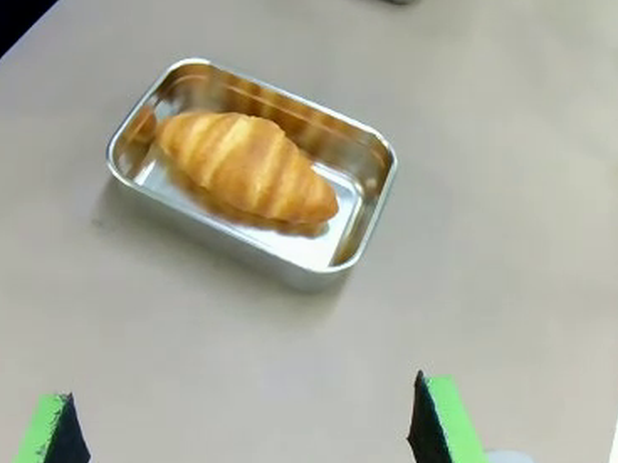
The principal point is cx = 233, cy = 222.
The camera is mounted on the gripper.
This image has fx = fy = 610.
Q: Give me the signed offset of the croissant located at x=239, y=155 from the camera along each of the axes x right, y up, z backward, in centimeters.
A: [0.3, 4.8, -42.8]
